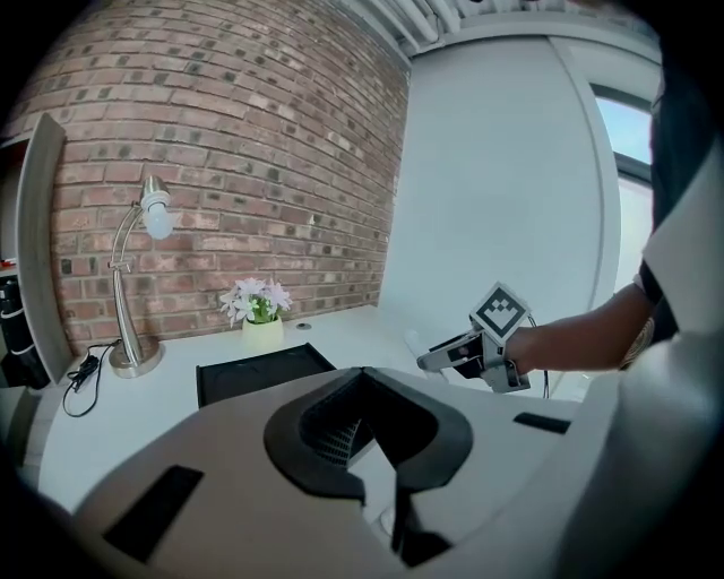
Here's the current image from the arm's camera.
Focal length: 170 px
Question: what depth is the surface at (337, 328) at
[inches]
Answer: 26.2 inches

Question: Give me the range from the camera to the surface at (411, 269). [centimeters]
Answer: 93.7 centimeters

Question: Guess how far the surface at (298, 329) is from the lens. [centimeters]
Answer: 59.9 centimeters

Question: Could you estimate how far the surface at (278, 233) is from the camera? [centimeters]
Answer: 53.9 centimeters

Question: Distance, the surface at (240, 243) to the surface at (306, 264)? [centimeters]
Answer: 25.2 centimeters

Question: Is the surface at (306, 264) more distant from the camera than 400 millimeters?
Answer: yes

